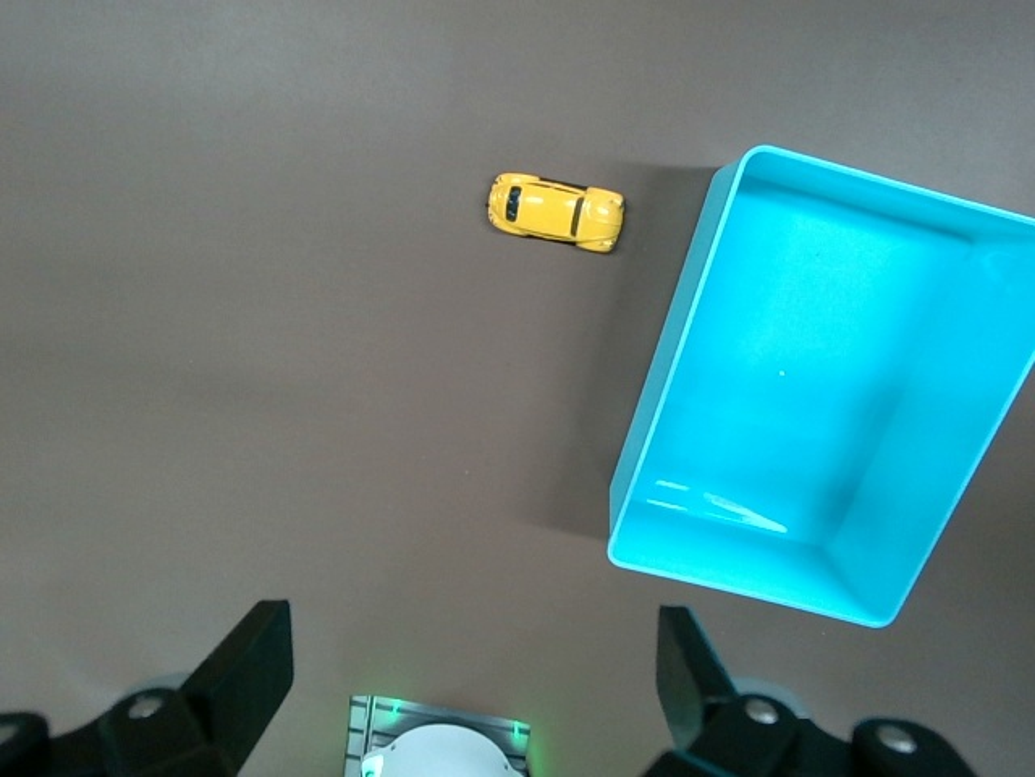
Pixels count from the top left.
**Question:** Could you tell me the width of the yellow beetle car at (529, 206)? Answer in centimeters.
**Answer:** Looks like 4.4 cm.

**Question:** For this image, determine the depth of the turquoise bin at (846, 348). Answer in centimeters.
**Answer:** Around 53.8 cm.

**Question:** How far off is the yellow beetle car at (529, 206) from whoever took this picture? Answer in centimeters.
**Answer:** I'd say 48.2 cm.

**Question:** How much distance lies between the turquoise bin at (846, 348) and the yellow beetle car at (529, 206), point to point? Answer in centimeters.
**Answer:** I'd say 29.9 cm.

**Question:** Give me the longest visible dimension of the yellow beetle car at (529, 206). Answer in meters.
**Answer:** Somewhere around 0.108 m.

